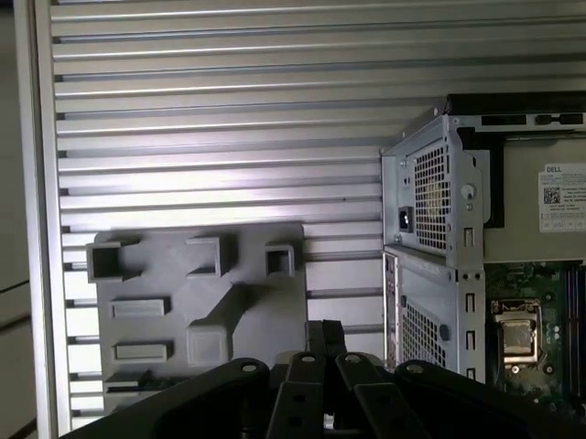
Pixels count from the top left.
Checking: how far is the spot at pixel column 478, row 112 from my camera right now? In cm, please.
21.0 cm.

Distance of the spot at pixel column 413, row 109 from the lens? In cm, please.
37.3 cm.

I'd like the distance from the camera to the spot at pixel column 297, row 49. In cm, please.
37.2 cm.

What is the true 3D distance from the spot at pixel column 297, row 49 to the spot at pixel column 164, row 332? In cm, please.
32.3 cm.

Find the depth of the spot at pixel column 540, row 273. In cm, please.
36.7 cm.

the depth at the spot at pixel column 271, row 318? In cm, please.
37.6 cm.

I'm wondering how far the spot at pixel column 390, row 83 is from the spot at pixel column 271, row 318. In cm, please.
27.3 cm.

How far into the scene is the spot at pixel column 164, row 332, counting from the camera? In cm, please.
37.4 cm.

